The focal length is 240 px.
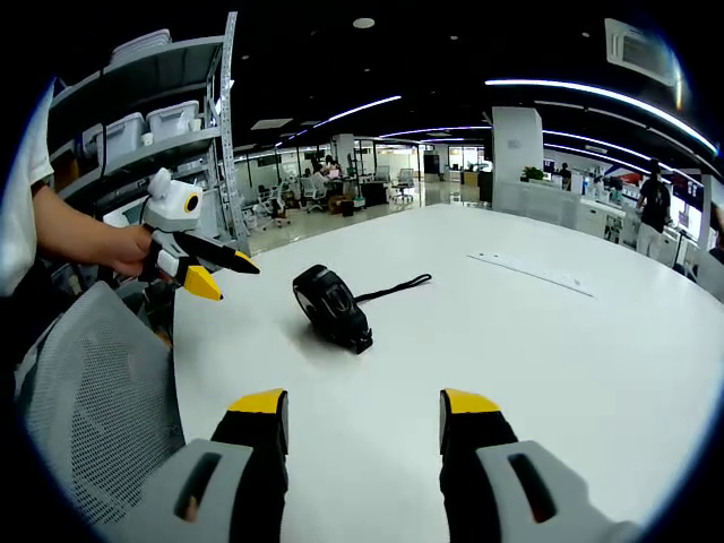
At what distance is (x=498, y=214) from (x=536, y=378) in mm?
898

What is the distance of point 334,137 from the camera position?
5190 millimetres

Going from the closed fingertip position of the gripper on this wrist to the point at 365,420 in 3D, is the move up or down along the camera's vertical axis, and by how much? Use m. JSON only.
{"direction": "down", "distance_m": 0.061}

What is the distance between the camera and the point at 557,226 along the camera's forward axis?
727mm

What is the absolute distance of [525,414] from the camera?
15.8 centimetres

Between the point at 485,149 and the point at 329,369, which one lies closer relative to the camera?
the point at 329,369

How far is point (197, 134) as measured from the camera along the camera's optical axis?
0.661 metres

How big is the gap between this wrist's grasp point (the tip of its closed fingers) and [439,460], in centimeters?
9.6

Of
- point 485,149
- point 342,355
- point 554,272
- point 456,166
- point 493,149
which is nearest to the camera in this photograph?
point 342,355

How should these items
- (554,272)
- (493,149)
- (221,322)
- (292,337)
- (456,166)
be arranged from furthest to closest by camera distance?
(456,166), (493,149), (554,272), (221,322), (292,337)

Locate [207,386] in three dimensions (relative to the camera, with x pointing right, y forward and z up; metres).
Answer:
(-0.187, 0.216, -0.124)

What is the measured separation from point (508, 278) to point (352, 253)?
1.139ft

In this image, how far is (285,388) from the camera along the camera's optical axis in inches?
8.70

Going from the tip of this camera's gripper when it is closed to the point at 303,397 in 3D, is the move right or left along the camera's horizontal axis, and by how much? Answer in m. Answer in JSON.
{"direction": "left", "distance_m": 0.066}

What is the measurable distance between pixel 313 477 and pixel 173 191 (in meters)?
0.342

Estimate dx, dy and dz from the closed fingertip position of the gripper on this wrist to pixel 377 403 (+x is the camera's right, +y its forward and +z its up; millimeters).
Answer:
(6, 76, -52)

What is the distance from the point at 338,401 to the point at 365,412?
0.096 ft

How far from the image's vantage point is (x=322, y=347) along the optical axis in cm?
27.8

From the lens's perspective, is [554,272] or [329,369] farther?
[554,272]

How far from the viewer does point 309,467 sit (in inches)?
5.63

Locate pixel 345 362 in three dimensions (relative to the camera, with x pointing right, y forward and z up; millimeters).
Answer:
(-23, 253, -90)

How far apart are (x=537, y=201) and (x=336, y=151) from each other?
17.640 feet

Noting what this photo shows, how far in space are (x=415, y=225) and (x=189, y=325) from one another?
2.233 feet

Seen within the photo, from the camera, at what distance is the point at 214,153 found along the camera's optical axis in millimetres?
1149

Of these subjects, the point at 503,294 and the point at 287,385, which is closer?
the point at 287,385

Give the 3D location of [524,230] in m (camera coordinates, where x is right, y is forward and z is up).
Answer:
(0.540, 0.676, 0.173)

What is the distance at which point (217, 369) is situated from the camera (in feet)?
0.795
